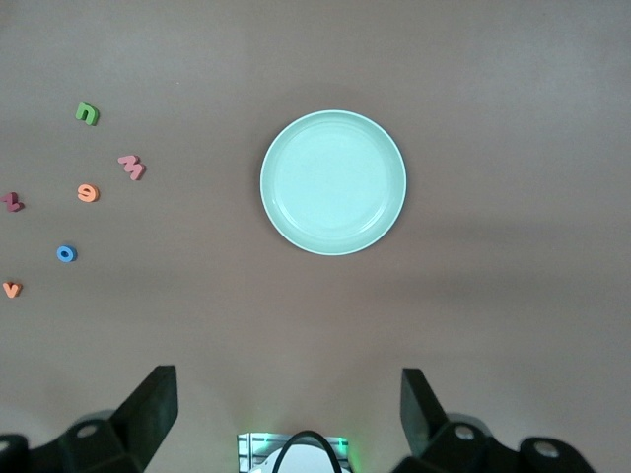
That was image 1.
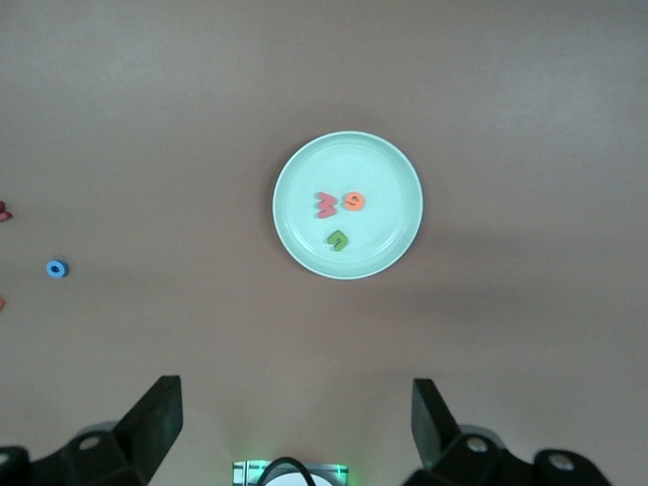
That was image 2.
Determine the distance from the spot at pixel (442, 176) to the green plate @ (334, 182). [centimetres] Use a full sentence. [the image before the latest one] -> The actual distance between the spot at pixel (442, 176) and the green plate @ (334, 182) is close to 15.2cm.
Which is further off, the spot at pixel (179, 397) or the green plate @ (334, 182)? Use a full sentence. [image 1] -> Out of the spot at pixel (179, 397) and the green plate @ (334, 182), the one further from the camera is the spot at pixel (179, 397).
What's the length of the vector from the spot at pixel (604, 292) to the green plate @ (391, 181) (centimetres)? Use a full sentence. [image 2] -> In the real scene, the spot at pixel (604, 292) and the green plate @ (391, 181) are separated by 37.7cm, point to point.
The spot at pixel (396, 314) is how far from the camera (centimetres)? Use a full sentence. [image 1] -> The camera sees the spot at pixel (396, 314) at a depth of 59.9cm.
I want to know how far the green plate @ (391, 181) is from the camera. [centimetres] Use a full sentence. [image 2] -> In camera coordinates, the green plate @ (391, 181) has a depth of 52.9cm.
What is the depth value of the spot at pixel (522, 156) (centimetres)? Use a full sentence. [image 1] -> The distance from the camera to the spot at pixel (522, 156) is 52.7cm.
